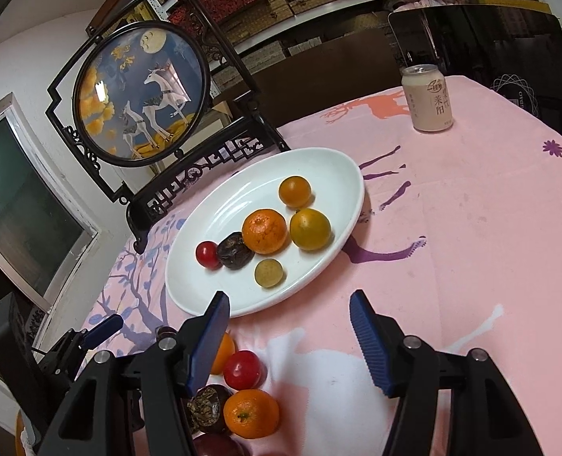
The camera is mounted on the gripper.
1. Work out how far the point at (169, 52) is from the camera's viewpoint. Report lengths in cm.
33.8 centimeters
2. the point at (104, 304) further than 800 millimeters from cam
no
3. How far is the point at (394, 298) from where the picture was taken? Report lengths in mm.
158 millimeters
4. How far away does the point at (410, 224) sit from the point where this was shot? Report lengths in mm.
194 millimeters
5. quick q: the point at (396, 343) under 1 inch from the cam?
no
